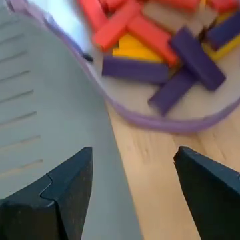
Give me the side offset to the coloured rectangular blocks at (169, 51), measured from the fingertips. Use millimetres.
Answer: 47 mm right
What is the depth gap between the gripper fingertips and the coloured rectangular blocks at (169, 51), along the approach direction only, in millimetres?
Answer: 159 mm
